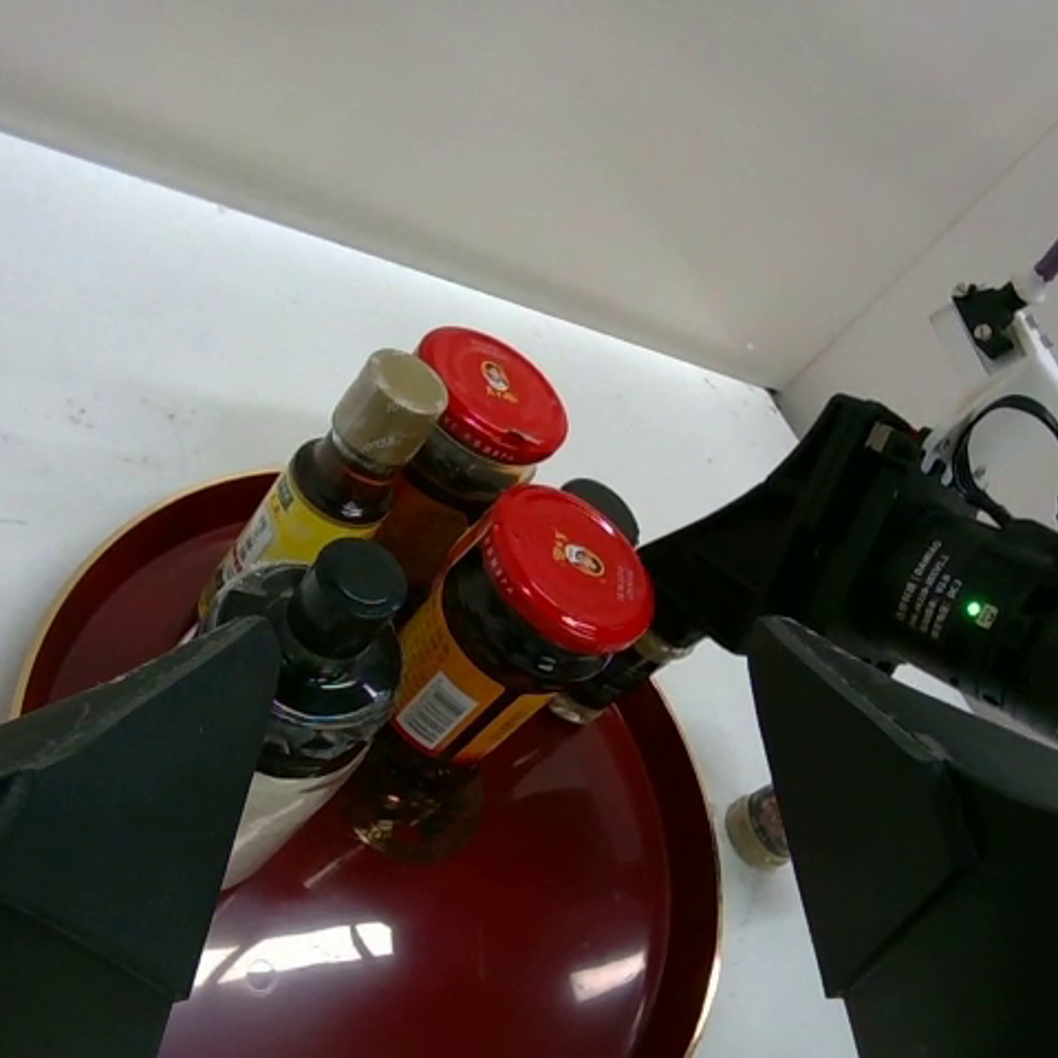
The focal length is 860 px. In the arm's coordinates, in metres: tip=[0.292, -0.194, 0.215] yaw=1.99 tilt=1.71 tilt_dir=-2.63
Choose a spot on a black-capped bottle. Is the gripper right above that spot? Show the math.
Black-capped bottle: at (329, 607)
Going straight down, the gripper lands at: (155, 1007)
Error right in the image ≈ -0.016 m (as if seen from straight overhead; perspective puts the point's pixel right of the landing spot)
Error up in the image ≈ 0.045 m
Image right, in the arm's axes = (cos(yaw), sin(yaw)) = (cos(1.99), sin(1.99)) = (-0.407, 0.913)
Image up, in the arm's axes = (-sin(yaw), cos(yaw)) = (-0.913, -0.407)
Move = error right × image right + error up × image up = -0.016 × (-0.407, 0.913) + 0.045 × (-0.913, -0.407) = (-0.035, -0.033) m
Target = tip + move = (0.292, -0.194) + (-0.035, -0.033) = (0.257, -0.227) m
Length of the move = √((-0.035)² + (-0.033)²) = 0.048 m
Lined up (within 0.02 m)? 0.048 ≥ 0.02, so no
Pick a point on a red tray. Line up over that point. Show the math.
Red tray: at (560, 937)
Going straight down, the gripper lands at: (155, 1007)
Error right in the image ≈ 0.149 m
Error up in the image ≈ 0.057 m
Image right, in the arm's axes = (cos(yaw), sin(yaw)) = (cos(1.99), sin(1.99)) = (-0.407, 0.913)
Image up, in the arm's axes = (-sin(yaw), cos(yaw)) = (-0.913, -0.407)
Move = error right × image right + error up × image up = 0.149 × (-0.407, 0.913) + 0.057 × (-0.913, -0.407) = (-0.113, 0.113) m
Target = tip + move = (0.292, -0.194) + (-0.113, 0.113) = (0.179, -0.081) m
Length of the move = √((-0.113)² + 0.113²) = 0.160 m
Already lined up (within 0.02 m)? 0.160 ≥ 0.02, so no
